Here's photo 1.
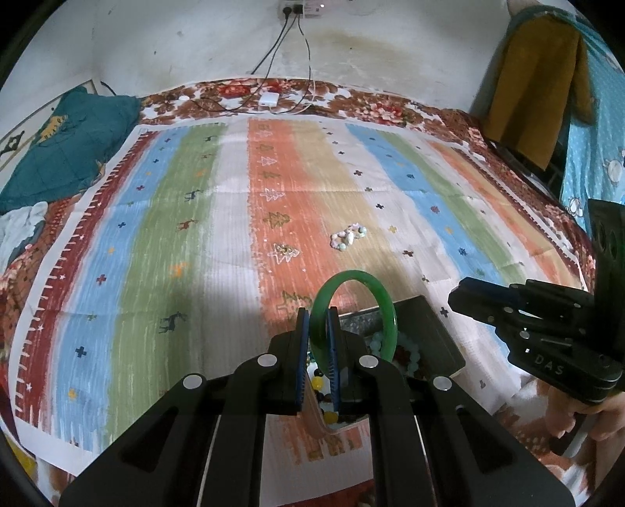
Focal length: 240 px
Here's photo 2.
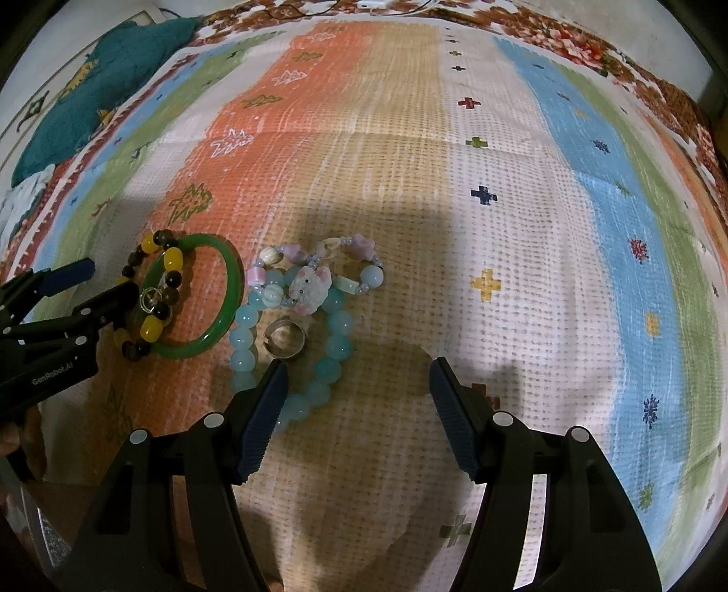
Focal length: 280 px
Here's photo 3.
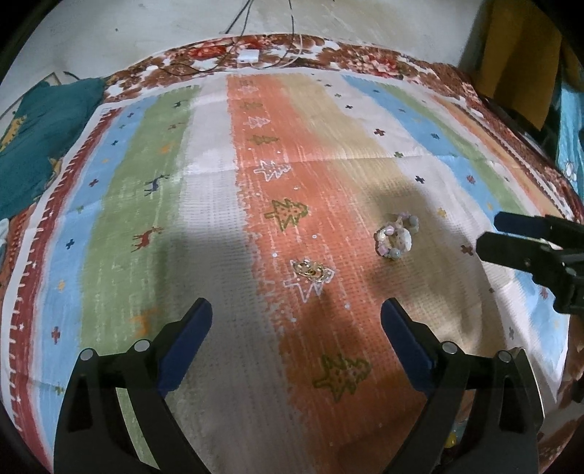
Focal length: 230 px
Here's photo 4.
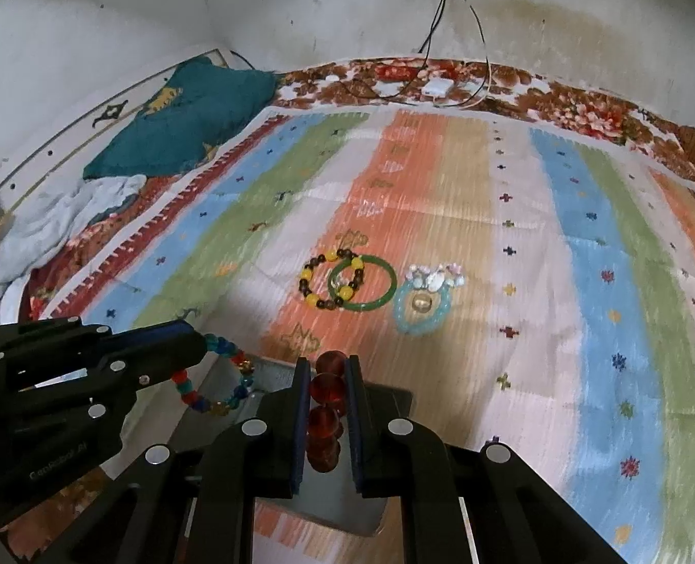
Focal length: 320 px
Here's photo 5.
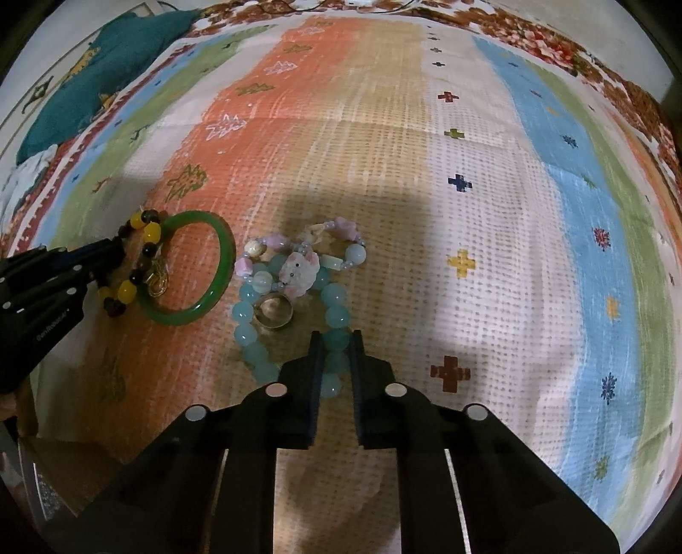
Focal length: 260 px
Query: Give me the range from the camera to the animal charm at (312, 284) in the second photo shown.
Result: 11.8 centimeters from the camera.
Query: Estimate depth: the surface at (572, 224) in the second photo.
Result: Approximately 13.7 centimeters.
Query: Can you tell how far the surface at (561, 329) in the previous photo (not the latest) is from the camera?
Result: 25.8 centimeters, roughly.
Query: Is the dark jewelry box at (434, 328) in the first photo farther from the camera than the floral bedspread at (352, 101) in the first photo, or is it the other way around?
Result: the floral bedspread
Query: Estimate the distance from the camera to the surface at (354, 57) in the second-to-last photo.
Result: That's 92.0 centimeters.
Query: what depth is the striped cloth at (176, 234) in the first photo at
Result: It's roughly 31.0 centimeters from the lens.
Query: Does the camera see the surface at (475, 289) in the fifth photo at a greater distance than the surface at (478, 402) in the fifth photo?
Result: yes
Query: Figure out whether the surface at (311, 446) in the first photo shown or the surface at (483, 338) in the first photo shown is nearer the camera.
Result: That would be the surface at (311, 446) in the first photo shown.
